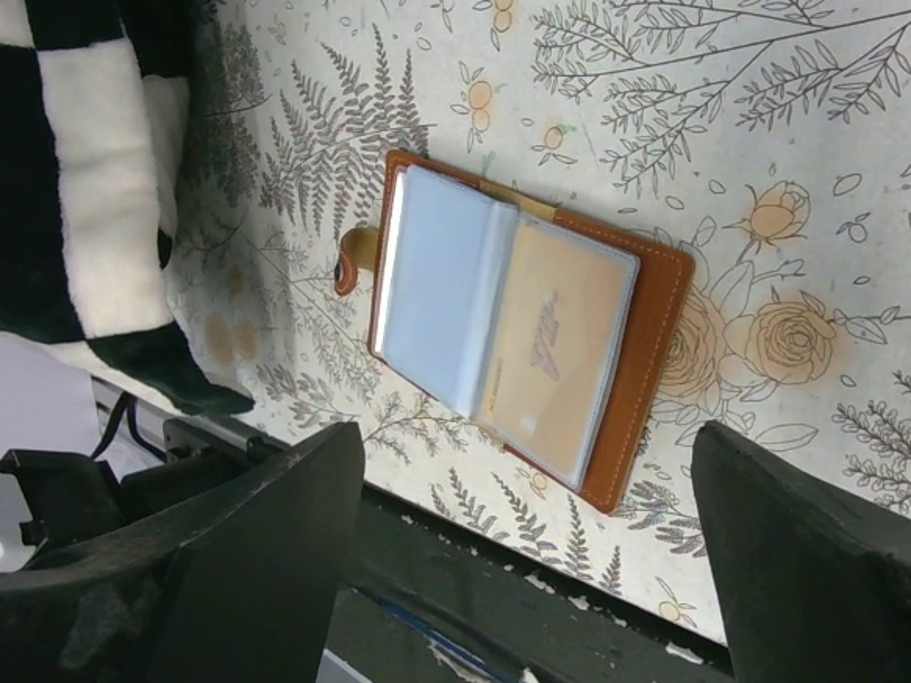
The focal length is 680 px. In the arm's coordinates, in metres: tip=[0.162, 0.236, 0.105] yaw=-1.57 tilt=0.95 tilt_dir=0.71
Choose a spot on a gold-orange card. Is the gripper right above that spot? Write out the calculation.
Gold-orange card: at (555, 339)
Where the gripper would land: (731, 362)
Error right in the picture ≈ -0.066 m
Error up in the picture ≈ 0.001 m
Picture right, in the arm's axes = (cos(yaw), sin(yaw)) = (cos(-1.57), sin(-1.57)) = (0.001, -1.000)
Picture up, in the arm's axes = (-sin(yaw), cos(yaw)) = (1.000, 0.001)
Move = error right × picture right + error up × picture up = -0.066 × (0.001, -1.000) + 0.001 × (1.000, 0.001) = (0.001, 0.066) m
Goal = tip + move = (0.162, 0.236) + (0.001, 0.066) = (0.163, 0.302) m
Length of the move = √(0.001² + 0.066²) = 0.066 m
Lined up (within 0.02 m)? 0.066 ≥ 0.02, so no
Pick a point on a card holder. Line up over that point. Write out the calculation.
Card holder: at (516, 324)
Where the gripper would land: (731, 362)
Error right in the picture ≈ -0.087 m
Error up in the picture ≈ 0.005 m
Picture right, in the arm's axes = (cos(yaw), sin(yaw)) = (cos(-1.57), sin(-1.57)) = (0.001, -1.000)
Picture up, in the arm's axes = (-sin(yaw), cos(yaw)) = (1.000, 0.001)
Move = error right × picture right + error up × picture up = -0.087 × (0.001, -1.000) + 0.005 × (1.000, 0.001) = (0.005, 0.087) m
Goal = tip + move = (0.162, 0.236) + (0.005, 0.087) = (0.167, 0.323) m
Length of the move = √(0.005² + 0.087²) = 0.087 m
Lined up already (within 0.02 m)? 0.087 ≥ 0.02, so no
